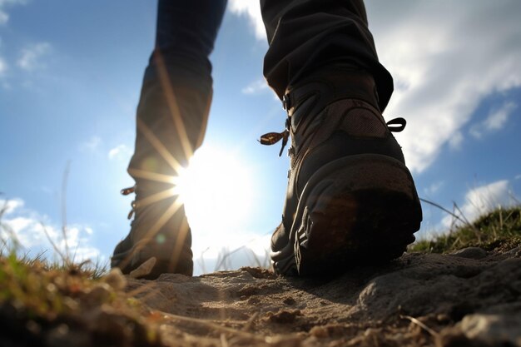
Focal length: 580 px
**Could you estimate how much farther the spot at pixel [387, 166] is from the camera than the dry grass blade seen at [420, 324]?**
The spot at pixel [387, 166] is 11.9 centimetres farther back.

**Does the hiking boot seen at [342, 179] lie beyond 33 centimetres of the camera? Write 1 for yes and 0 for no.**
1

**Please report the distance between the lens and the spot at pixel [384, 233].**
It's about 45.3 centimetres away.

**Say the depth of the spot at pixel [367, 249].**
I'd estimate 46.0 centimetres.

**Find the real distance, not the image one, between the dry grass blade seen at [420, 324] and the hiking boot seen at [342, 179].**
My estimate is 14.2 centimetres.

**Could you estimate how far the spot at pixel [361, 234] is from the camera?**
It's 45.0 centimetres away.

